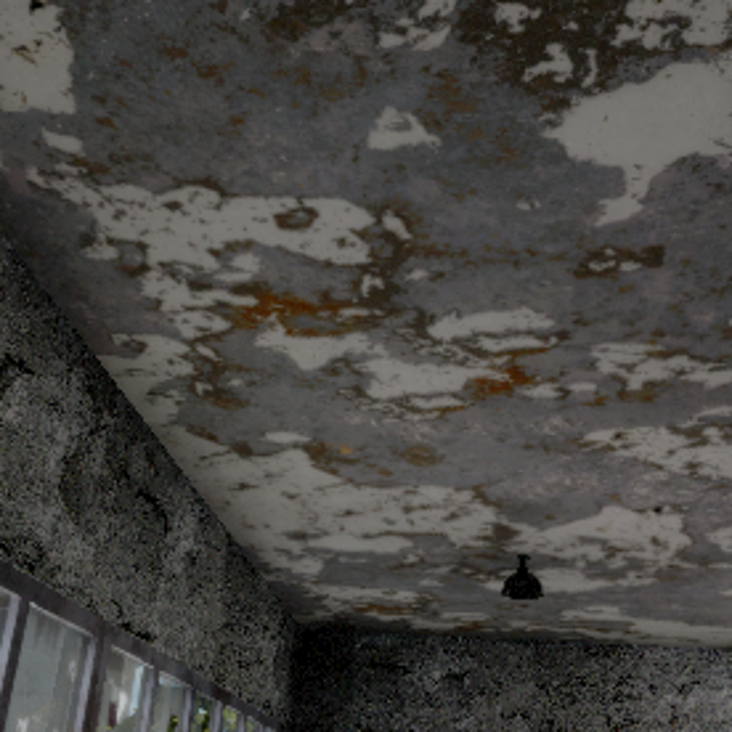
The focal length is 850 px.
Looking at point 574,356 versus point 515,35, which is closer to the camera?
point 515,35

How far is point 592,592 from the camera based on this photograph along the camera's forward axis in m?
11.7

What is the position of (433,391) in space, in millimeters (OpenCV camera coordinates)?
(518, 242, 6702)

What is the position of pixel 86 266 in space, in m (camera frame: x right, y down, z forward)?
(-1.79, -0.60, 5.46)

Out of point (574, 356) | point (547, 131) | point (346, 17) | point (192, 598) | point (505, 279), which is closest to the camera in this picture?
point (346, 17)

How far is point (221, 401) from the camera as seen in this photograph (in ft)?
23.2

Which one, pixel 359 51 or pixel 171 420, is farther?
pixel 171 420

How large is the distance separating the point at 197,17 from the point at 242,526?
7088mm

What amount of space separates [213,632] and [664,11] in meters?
7.91

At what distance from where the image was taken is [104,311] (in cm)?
592

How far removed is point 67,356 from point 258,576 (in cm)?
659

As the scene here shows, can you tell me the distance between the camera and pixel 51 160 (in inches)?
182

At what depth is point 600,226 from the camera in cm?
490

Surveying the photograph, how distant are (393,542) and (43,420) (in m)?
5.54

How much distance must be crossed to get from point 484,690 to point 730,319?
1072 centimetres

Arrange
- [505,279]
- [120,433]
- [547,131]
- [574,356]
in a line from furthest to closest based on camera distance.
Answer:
[120,433] > [574,356] > [505,279] > [547,131]

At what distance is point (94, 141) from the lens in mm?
4503

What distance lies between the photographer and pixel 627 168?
14.8 feet

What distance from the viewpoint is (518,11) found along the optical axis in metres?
3.75

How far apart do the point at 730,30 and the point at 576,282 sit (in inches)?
71.5

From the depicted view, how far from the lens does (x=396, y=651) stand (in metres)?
14.9

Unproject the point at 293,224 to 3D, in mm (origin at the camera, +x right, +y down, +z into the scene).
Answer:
(-428, -774, 5002)
